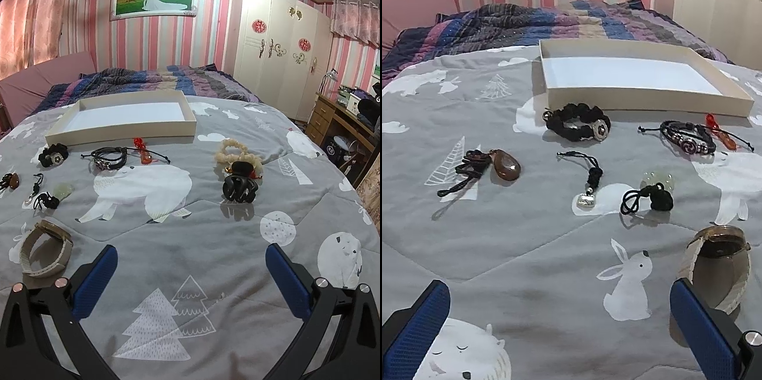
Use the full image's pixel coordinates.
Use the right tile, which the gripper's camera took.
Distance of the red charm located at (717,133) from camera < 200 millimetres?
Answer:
No.
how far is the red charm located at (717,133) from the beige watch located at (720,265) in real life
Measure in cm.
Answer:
20.3 centimetres.
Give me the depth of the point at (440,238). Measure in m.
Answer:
0.203 metres.
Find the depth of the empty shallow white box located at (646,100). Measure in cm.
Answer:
33.5 centimetres.
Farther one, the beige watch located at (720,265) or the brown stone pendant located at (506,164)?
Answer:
The brown stone pendant.
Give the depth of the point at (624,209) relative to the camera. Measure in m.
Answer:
0.231 metres.
